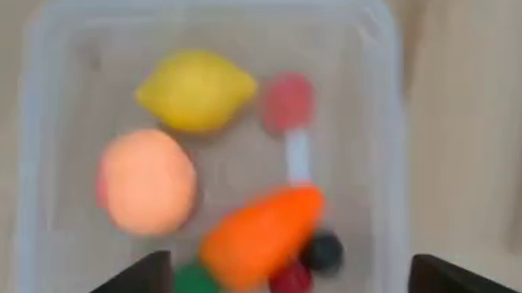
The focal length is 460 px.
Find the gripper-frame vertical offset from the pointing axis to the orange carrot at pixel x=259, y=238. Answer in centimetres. Down 4.4 cm
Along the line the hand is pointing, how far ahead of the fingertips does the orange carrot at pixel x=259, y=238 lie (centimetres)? About 11.0 cm
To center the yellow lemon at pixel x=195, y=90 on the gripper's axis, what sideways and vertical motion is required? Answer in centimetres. Left 3.5 cm, then up 2.4 cm
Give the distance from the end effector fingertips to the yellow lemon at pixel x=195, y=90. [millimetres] About 143 mm
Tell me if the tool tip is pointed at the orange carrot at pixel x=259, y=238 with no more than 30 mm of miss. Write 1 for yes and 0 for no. 0
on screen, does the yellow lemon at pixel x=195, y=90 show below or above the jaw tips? Above
